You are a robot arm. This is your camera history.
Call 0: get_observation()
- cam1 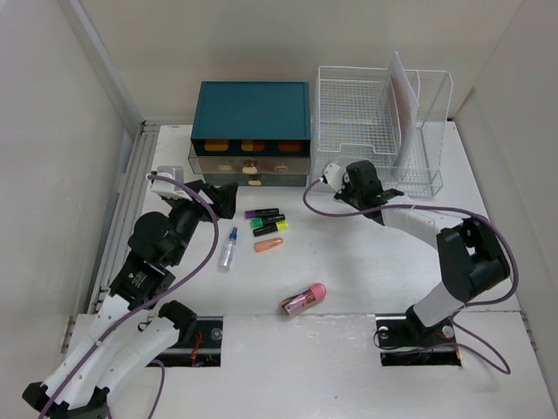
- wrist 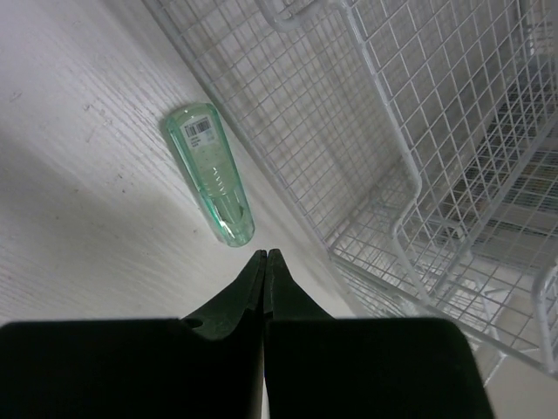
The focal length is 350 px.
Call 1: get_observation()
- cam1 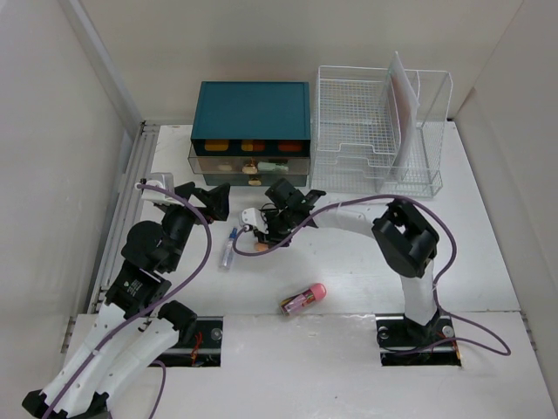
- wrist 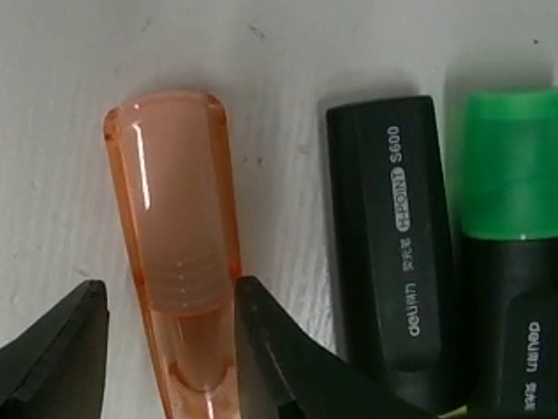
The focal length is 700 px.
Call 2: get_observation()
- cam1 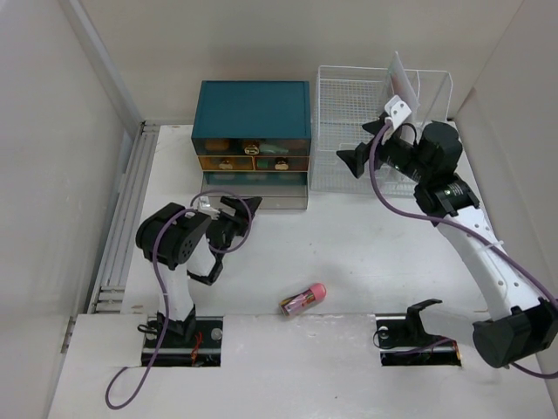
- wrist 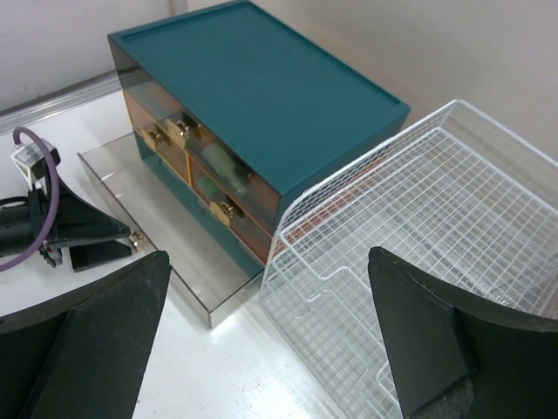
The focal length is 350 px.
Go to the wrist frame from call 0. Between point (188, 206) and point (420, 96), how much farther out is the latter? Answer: 3.3in, approximately.
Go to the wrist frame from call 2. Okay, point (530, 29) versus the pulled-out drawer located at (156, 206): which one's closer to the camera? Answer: Pretty sure it's point (530, 29).
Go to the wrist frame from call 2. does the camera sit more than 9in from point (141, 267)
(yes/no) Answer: no
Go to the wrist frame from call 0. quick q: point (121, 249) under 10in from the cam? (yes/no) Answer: yes
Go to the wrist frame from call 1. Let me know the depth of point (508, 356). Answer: 6.5in.
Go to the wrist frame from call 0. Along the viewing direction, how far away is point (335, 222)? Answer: The depth is 10.2in.
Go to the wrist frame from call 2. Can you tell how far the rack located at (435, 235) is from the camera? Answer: Looks like 22.6in.
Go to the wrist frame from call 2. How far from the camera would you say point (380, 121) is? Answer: Looks like 15.9in.
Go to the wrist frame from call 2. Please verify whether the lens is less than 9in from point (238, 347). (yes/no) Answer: no
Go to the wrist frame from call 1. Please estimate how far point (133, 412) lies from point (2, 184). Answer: Best guess: 2.5in.
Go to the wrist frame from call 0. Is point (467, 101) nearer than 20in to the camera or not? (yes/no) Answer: yes
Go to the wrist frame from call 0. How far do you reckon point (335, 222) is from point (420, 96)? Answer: Straight line: 5.0in.
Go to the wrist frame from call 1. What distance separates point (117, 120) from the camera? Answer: That's 5.8in.
